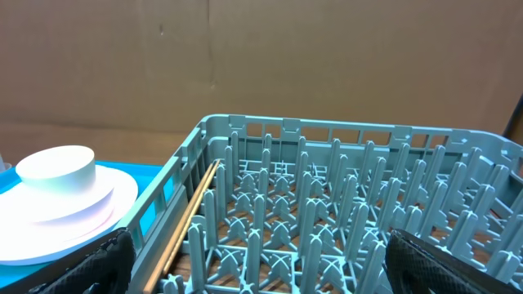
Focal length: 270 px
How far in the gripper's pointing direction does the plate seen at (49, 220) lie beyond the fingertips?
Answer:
about 15.1 centimeters
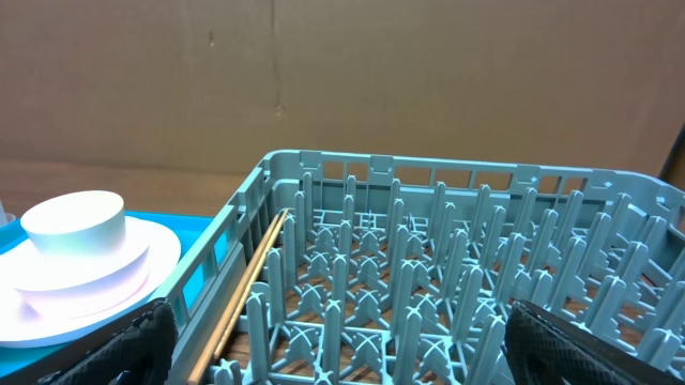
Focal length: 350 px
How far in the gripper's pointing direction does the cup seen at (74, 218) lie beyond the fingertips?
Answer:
about 19.2 centimeters
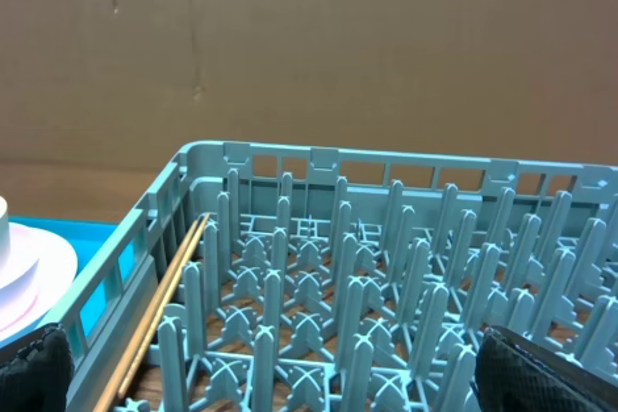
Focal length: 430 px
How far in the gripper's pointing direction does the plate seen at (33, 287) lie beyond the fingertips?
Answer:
about 20.2 centimeters
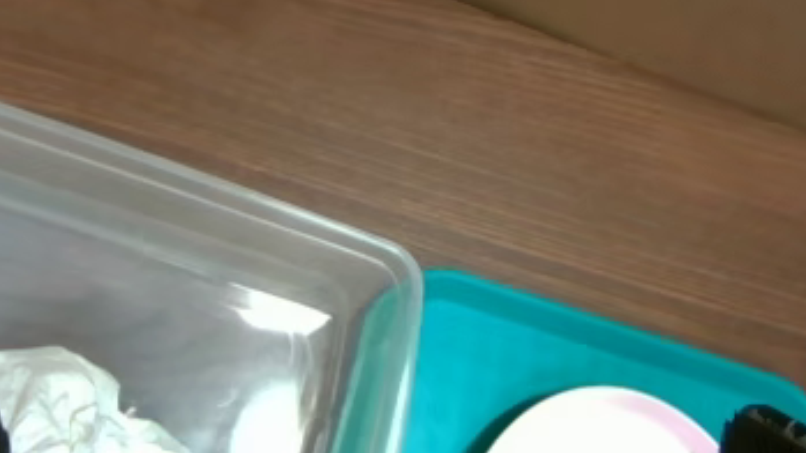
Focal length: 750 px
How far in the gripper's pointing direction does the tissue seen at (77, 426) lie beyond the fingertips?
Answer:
about 16.5 centimeters
